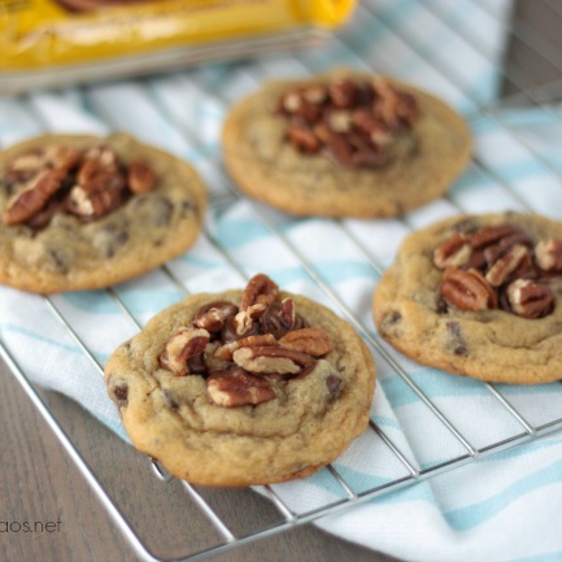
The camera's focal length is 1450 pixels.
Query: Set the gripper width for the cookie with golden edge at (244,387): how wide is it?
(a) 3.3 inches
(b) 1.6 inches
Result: a
